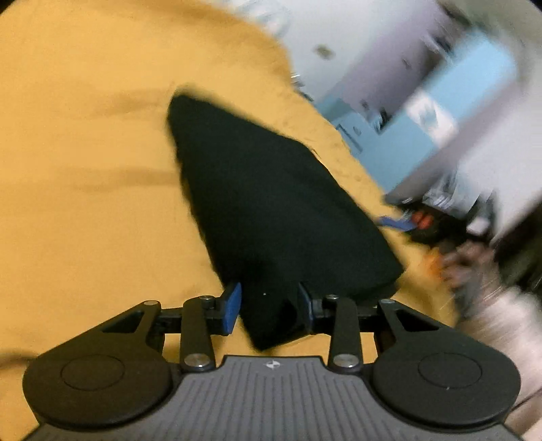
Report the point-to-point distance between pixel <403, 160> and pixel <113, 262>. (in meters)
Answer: About 1.989 m
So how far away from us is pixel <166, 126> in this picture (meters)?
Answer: About 0.342 m
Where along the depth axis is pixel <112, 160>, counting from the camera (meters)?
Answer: About 0.231 m
